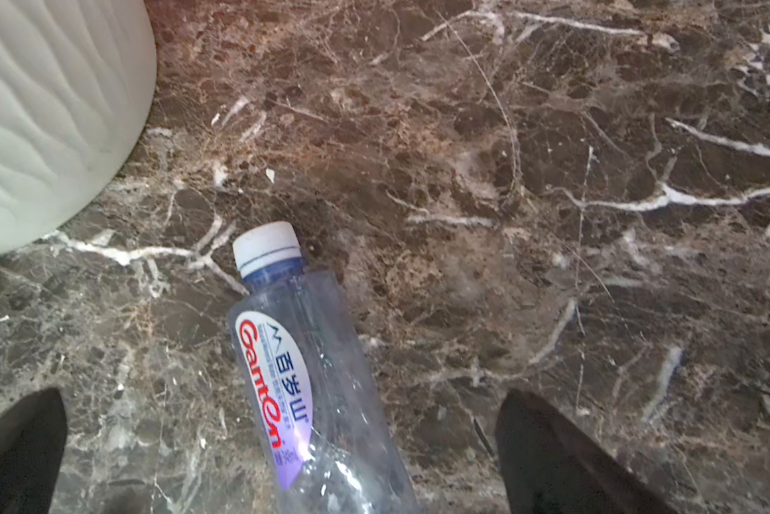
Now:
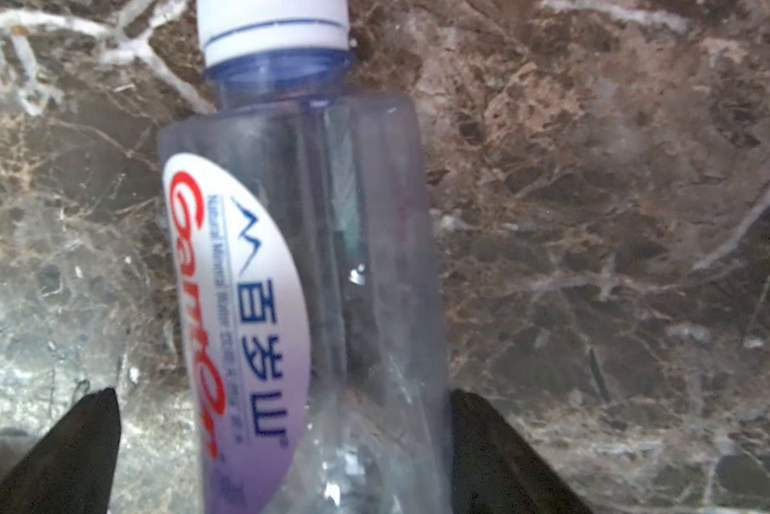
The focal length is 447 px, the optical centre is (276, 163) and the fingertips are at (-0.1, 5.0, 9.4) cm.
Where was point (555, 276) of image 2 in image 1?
[442, 372]
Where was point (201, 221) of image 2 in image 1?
[256, 338]
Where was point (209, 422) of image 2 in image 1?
[273, 428]
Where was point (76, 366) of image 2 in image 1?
[172, 439]
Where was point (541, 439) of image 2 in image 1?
[453, 484]
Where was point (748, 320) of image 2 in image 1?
[575, 395]
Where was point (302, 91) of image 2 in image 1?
[285, 276]
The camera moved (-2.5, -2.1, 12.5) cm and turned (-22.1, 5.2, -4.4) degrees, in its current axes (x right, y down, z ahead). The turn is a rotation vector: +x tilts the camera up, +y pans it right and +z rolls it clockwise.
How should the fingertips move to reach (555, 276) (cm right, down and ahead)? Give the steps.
Same point in image 1: (442, 372)
Lens distortion: small
Corrected for the turn = (442, 372) rotated by (22.1, -5.2, 4.4) degrees = (375, 192)
Parallax in x = 375 − 555 = -180 px
Pixels from centre = 375 − 276 = 99 px
Depth = (focal length × move right − pixels from centre × move ahead) ÷ parallax = (447 × (-2.5) − 99 × 12.5) ÷ (-180) = (-1117.5 − 1237.5) ÷ (-180) = -2355 ÷ (-180) = 13.1 cm
Right of the camera ≈ 8.2 cm
Down from the camera ≈ 3.1 cm
Offset = (right, down, depth) − fingertips = (8.2, 3.1, 13.1) − (-0.1, 5.0, 9.4) = (8.3, -1.9, 3.7) cm
Between the fingers? no
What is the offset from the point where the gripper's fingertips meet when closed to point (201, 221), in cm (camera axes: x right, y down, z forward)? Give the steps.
Same point in image 1: (256, 338)
Lens distortion: small, but non-square pixels can throw off triangulation
Depth ≈ 7.6 cm
Right of the camera = (x − centre x) × depth ÷ focal length = (201 − 276) × 7.6 ÷ 447 = -1.3 cm
Down from the camera = (y − centre y) × depth ÷ focal length = (221 − 163) × 7.6 ÷ 447 = 1.0 cm
Offset = (right, down, depth) − fingertips = (-1.3, 1.0, 7.6) − (-0.1, 5.0, 9.4) = (-1.2, -4.0, -1.8) cm
Between the fingers? no
